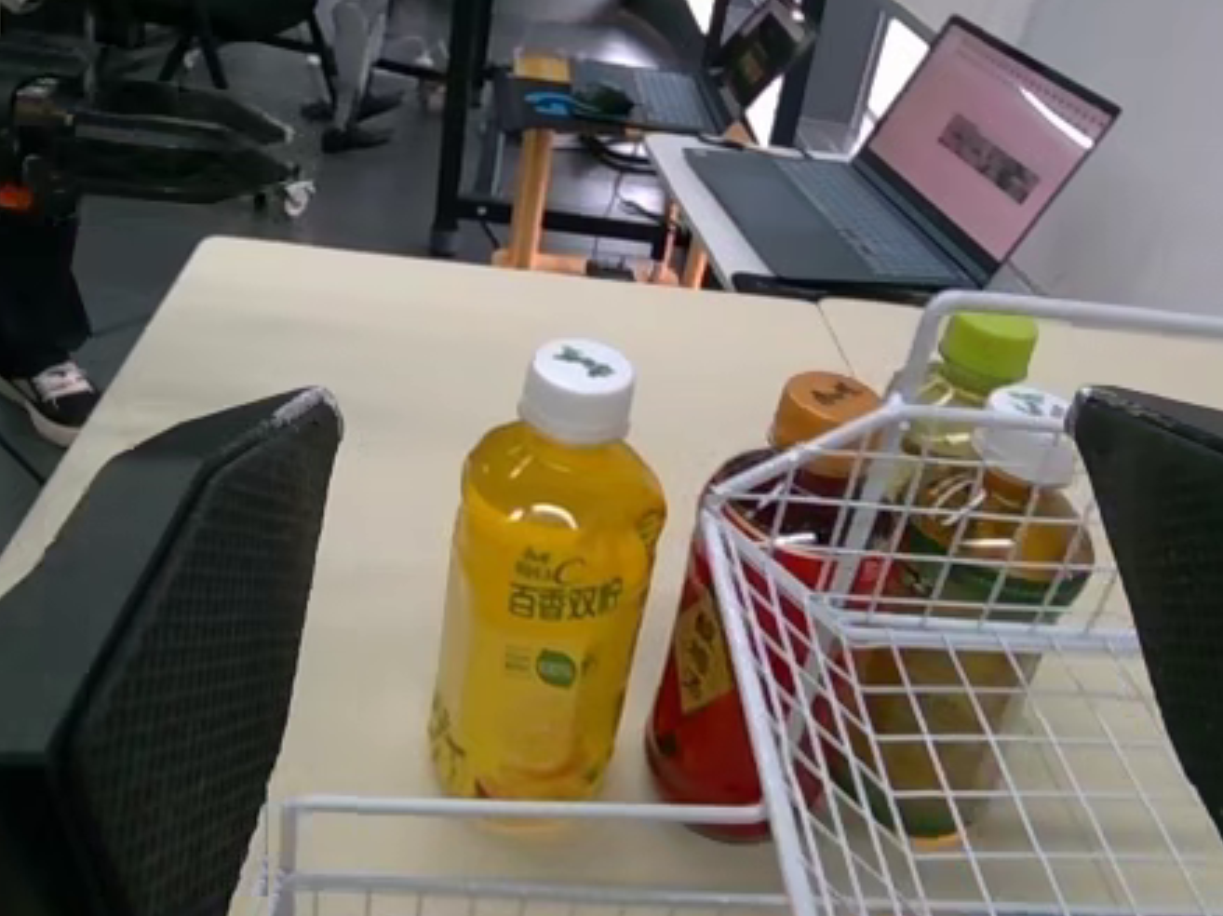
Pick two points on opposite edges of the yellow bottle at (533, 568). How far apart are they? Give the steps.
Physical span ≈ 5.8 cm
Endpoints: (449, 558), (649, 583)
Apparent span = √((649 − 449)² + (583 − 558)²) = 202 px
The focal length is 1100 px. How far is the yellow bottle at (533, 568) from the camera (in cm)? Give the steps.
Distance from the camera = focal length × physical span / apparent span = 1100 × 5.8 / 202 = 31.6 cm
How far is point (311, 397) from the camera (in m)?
0.095
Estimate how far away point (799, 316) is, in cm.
70.5
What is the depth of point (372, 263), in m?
0.671
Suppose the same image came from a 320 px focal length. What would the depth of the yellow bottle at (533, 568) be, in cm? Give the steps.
Distance from the camera = focal length × physical span / apparent span = 320 × 5.8 / 202 = 9.2 cm
